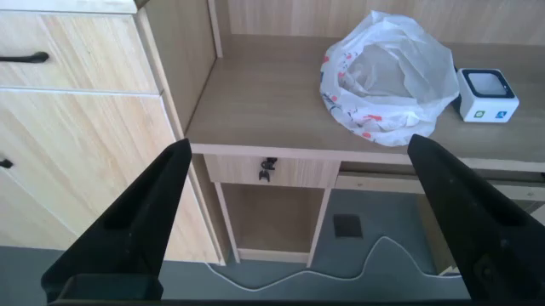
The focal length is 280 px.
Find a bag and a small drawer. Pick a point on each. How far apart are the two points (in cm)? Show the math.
Bag: pixel (388, 86), depth ≈ 66.4 cm
Small drawer: pixel (311, 173), depth ≈ 61.6 cm
Gap in the image plane ≈ 28.3 cm
Depth gap = 66.4 − 61.6 = 4.8 cm
Distance = √(gap in the image plane² + depth gap²) = √(28.3² + 4.8²) = 28.7 cm
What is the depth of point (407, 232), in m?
1.134
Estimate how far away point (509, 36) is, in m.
0.787
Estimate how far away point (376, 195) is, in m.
1.223
